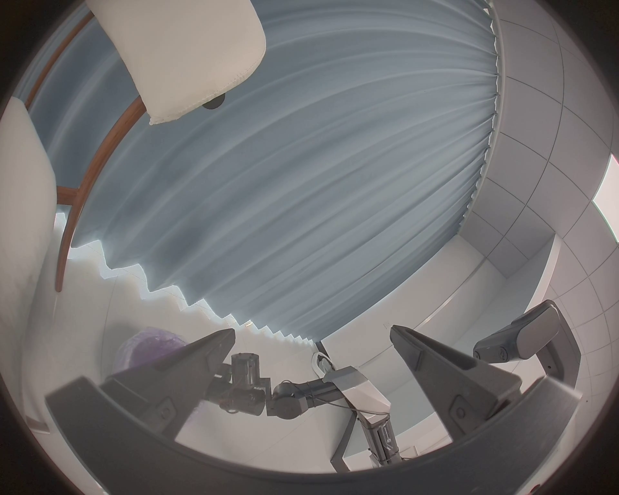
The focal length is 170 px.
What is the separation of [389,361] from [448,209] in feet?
5.904

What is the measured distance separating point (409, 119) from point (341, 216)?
52.1 cm

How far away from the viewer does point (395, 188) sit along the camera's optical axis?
2.552 feet

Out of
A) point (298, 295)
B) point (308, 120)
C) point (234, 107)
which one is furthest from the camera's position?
point (298, 295)

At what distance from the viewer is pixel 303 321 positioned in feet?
4.442

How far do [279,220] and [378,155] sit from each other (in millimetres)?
516

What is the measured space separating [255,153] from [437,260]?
2.471 m

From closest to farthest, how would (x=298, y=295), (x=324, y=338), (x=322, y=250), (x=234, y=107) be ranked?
(x=234, y=107), (x=322, y=250), (x=298, y=295), (x=324, y=338)

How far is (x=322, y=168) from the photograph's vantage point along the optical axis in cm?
52.2

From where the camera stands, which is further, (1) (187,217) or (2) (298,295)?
(2) (298,295)

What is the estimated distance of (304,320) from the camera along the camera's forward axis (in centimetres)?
135.6

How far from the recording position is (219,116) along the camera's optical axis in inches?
13.22

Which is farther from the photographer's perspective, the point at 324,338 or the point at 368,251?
the point at 324,338

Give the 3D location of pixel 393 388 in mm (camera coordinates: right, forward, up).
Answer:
(988, 1469, -1645)

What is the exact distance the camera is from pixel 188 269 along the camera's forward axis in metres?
0.649

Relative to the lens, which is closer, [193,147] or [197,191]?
[193,147]

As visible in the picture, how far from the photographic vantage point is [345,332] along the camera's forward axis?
78.69 inches

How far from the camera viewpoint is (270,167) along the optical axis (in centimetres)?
50.4

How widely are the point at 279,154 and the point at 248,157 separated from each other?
0.326 ft

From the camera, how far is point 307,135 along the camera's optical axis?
18.34 inches

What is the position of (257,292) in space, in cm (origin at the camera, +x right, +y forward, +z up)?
(-27.1, 83.3, -23.1)

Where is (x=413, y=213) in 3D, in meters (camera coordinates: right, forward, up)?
(0.702, 1.011, 0.232)

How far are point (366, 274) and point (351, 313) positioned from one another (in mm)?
745
